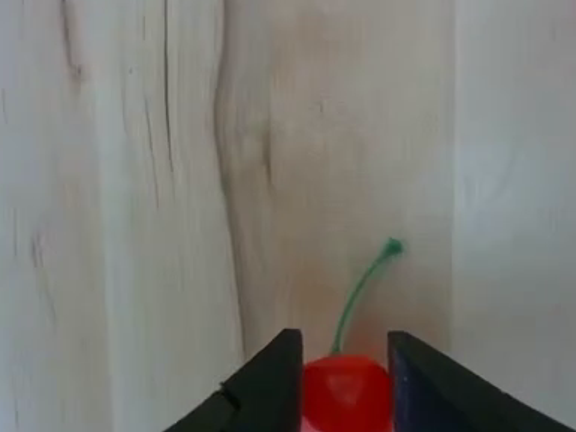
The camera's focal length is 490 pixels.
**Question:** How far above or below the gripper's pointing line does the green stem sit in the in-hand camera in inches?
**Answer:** 0.7 inches up.

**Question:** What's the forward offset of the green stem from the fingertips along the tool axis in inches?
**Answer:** Approx. 0.7 inches.

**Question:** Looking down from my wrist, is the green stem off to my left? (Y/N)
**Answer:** N.

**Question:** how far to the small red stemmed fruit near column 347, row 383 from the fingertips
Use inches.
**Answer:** Approx. 0.3 inches.

